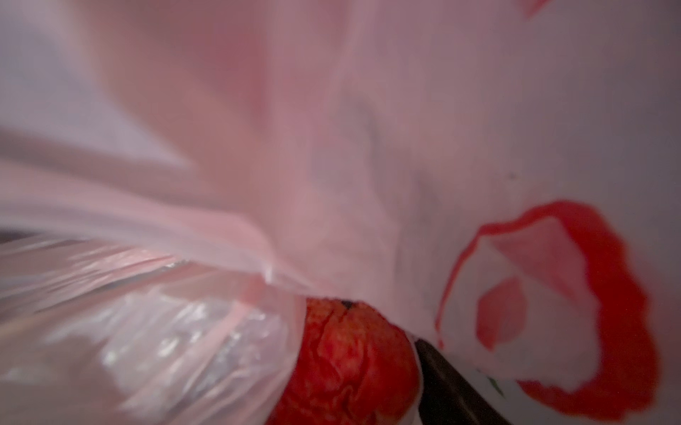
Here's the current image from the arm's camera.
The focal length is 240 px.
Prompt: Please find the distance between the wrinkled red apple at (350, 367) and the gripper's fingertips.
Response: 2.1 centimetres.

